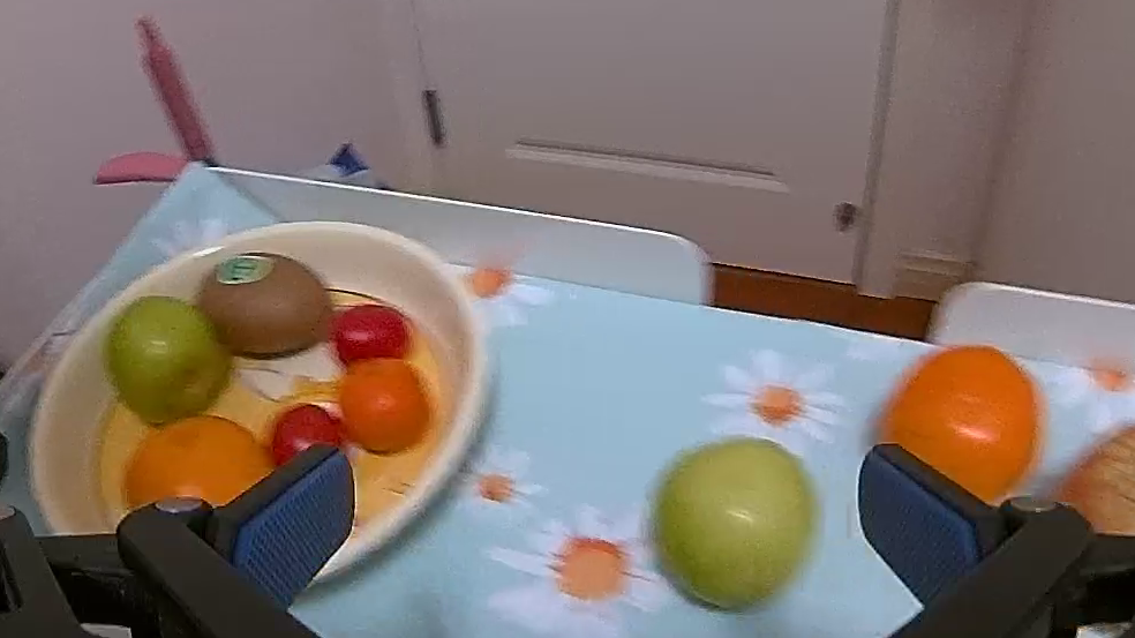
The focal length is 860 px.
to get centred horizontally in the frame, the tomato at (380, 393) needs to go right.
For the light-blue daisy cloth at (527, 580) versus the tomato at (380, 393) in the camera frame, the vertical direction is down.
